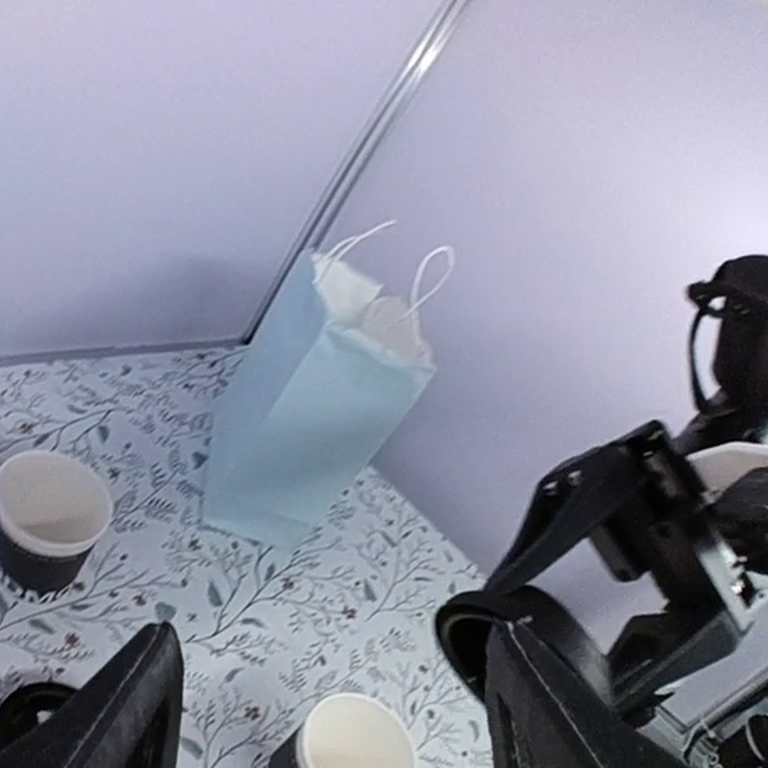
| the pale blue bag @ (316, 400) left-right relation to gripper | left |
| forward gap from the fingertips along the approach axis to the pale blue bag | 14.2 in |
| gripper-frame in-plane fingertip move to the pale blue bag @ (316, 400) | 0.7 in to the left, 5.4 in down |
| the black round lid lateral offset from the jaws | 3.2 in to the right |
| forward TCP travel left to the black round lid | 2.1 in |
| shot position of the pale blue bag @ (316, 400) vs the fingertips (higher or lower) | higher |
